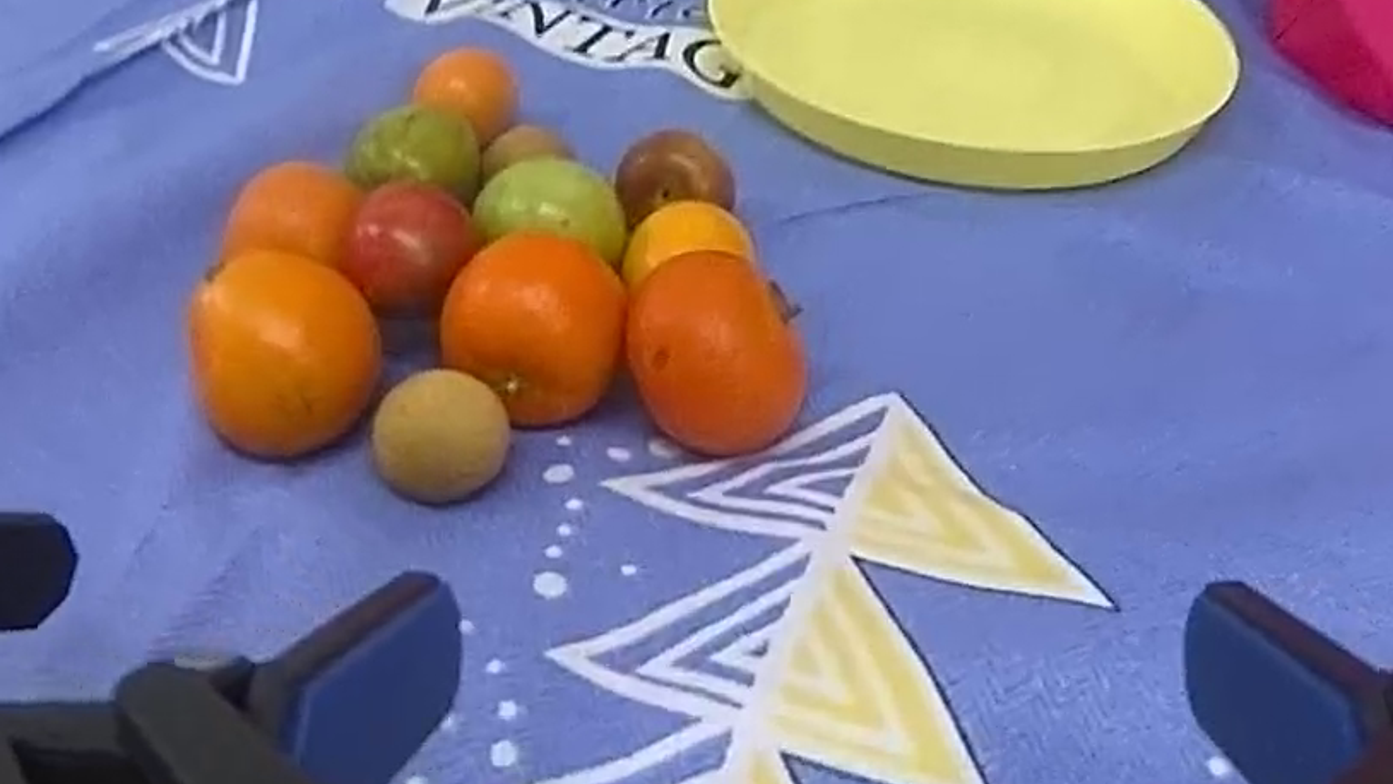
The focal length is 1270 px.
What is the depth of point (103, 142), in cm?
35.2
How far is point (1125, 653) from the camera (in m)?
0.211
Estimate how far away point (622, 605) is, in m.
0.217
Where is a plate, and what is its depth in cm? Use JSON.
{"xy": [978, 50], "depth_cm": 45.2}
